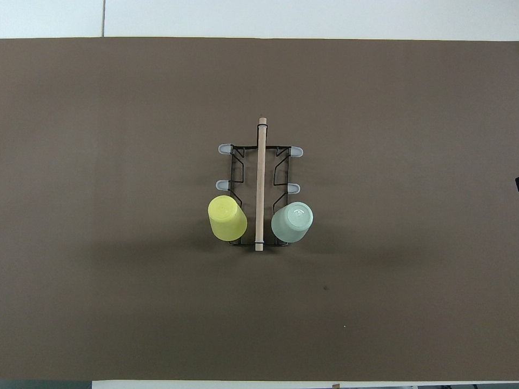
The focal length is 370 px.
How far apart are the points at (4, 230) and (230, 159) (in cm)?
54.0
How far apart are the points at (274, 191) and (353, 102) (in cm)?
28.6
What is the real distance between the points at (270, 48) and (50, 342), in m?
0.84
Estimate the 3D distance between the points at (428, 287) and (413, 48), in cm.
56.7
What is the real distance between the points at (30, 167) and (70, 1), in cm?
42.1
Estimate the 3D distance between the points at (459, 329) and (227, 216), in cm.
58.2
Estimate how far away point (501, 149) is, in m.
0.87
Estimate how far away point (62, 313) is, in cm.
81.6
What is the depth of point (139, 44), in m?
0.90
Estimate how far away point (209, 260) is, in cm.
83.9
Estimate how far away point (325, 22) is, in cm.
90.9
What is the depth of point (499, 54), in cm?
89.7
